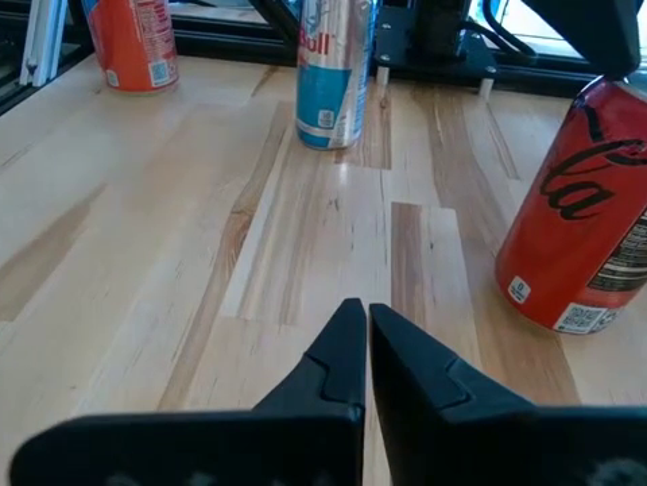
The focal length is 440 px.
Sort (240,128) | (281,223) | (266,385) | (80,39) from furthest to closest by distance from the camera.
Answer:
(80,39), (240,128), (281,223), (266,385)

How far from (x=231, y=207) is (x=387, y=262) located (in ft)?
0.353

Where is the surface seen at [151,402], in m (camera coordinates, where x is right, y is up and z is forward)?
(-0.073, -0.068, 0.186)

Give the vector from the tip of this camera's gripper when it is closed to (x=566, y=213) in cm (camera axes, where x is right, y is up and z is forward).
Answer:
(9.0, 3.1, 7.2)

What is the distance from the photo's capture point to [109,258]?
0.246 m

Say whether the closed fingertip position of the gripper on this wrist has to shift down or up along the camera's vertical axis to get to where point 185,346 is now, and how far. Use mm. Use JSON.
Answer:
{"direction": "down", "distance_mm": 30}

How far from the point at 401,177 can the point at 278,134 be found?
10.9 centimetres

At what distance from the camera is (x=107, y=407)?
0.183 m

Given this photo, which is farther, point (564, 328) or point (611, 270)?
point (564, 328)

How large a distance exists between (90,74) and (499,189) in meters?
0.388

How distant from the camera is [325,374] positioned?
67 mm

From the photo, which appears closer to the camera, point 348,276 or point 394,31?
point 348,276

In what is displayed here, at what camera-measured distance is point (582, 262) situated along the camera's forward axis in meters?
0.186

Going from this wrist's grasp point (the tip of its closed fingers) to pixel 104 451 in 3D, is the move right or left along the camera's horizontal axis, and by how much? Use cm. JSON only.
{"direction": "left", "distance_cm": 3.1}

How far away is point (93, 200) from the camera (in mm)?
283

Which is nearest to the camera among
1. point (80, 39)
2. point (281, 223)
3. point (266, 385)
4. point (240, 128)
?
point (266, 385)

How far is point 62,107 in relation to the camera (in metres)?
0.372

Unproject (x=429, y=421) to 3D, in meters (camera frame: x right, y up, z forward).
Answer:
(0.015, -0.025, 0.061)

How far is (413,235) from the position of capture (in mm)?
276

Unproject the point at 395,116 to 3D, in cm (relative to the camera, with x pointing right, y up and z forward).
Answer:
(6.6, 11.5, 39.6)

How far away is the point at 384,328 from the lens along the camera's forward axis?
86 millimetres

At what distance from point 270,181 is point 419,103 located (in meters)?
0.195

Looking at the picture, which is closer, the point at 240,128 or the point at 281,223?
the point at 281,223

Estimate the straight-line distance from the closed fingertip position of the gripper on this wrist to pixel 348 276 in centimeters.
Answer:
13.8

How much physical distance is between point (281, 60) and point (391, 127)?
16.4 cm

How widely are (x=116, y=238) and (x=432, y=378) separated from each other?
23.8cm

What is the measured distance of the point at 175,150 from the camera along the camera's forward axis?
33.3cm
